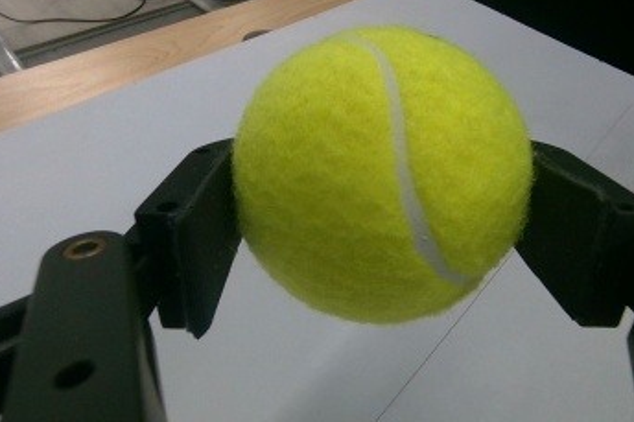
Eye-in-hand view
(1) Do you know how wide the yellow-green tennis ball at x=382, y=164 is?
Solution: 0.051 meters.
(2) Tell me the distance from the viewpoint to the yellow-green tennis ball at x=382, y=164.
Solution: 0.058 meters.
